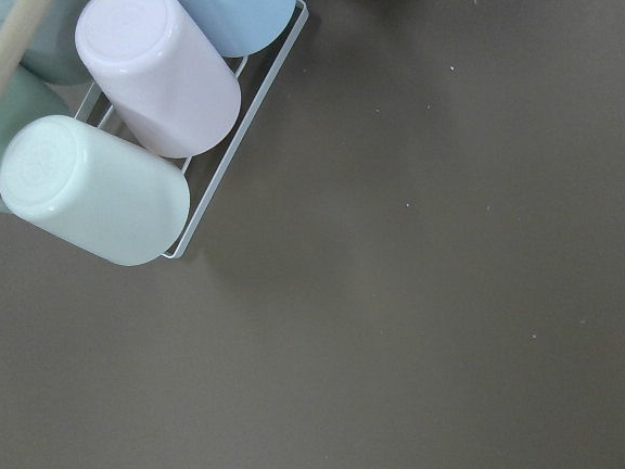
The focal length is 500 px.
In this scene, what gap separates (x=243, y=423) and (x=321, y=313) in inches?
4.20

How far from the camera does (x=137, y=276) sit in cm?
41.4

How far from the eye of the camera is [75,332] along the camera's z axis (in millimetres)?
419

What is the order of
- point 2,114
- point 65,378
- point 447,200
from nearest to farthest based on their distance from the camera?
point 2,114, point 447,200, point 65,378

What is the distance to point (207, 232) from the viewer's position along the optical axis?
40.7 cm

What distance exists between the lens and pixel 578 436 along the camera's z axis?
36.2 cm

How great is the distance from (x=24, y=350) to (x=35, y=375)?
0.023 meters

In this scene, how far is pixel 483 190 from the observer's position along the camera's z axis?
0.379 meters

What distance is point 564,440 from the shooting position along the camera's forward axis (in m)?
0.363

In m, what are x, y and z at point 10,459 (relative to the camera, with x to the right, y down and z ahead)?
(-0.252, 0.188, 0.422)

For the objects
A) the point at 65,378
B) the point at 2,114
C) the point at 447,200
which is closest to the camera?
the point at 2,114

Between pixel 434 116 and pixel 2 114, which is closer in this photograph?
pixel 2 114

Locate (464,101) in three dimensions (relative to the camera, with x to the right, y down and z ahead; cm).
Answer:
(11.6, -10.2, 38.4)

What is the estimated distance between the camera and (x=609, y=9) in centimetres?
37.2

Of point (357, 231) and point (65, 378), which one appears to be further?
point (65, 378)

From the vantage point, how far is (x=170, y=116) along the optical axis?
0.936 feet

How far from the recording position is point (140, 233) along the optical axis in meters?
0.295

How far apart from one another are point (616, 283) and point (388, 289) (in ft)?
0.539

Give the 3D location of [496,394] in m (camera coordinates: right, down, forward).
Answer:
(0.136, 0.118, 0.371)

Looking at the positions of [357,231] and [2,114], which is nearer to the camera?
[2,114]

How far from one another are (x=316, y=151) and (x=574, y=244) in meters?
0.205

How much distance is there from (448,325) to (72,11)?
32.3 centimetres

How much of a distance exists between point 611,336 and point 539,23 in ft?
0.781
